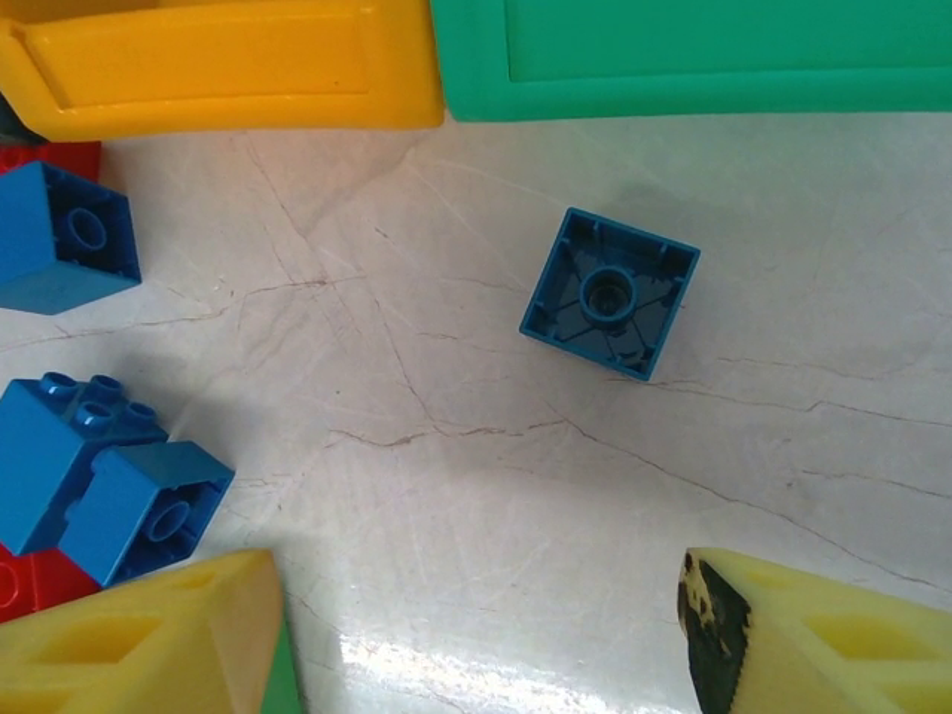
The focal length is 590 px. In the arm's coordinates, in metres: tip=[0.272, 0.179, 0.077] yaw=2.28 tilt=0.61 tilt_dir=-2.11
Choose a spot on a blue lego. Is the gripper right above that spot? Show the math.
Blue lego: at (613, 283)
Spot straight below the gripper: (531, 518)
Gap right in the picture ≈ 0.023 m
Gap up in the picture ≈ 0.058 m
Picture right, in the arm's axes = (cos(yaw), sin(yaw)) = (cos(2.28), sin(2.28)) = (-0.651, 0.759)
Picture up, in the arm's axes = (-sin(yaw), cos(yaw)) = (-0.759, -0.651)
Move = gap right * picture right + gap up * picture up = 0.023 * (-0.651, 0.759) + 0.058 * (-0.759, -0.651) = (-0.059, -0.020) m
New position = tip + move = (0.272, 0.179) + (-0.059, -0.020) = (0.213, 0.159) m
Length of the move = sqrt((-0.059)^2 + (-0.020)^2) = 0.062 m
Lined up (within 0.02 m)? 0.062 >= 0.02, so no
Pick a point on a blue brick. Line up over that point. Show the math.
Blue brick: at (143, 513)
Spot straight below the gripper: (531, 518)
Gap right in the picture ≈ -0.096 m
Gap up in the picture ≈ 0.003 m
Picture right, in the arm's axes = (cos(yaw), sin(yaw)) = (cos(2.28), sin(2.28)) = (-0.651, 0.759)
Picture up, in the arm's axes = (-sin(yaw), cos(yaw)) = (-0.759, -0.651)
Move = gap right * picture right + gap up * picture up = -0.096 * (-0.651, 0.759) + 0.003 * (-0.759, -0.651) = (0.060, -0.075) m
New position = tip + move = (0.272, 0.179) + (0.060, -0.075) = (0.332, 0.104) m
Length of the move = sqrt(0.060^2 + (-0.075)^2) = 0.096 m
Lined up already (within 0.02 m)? 0.096 >= 0.02, so no
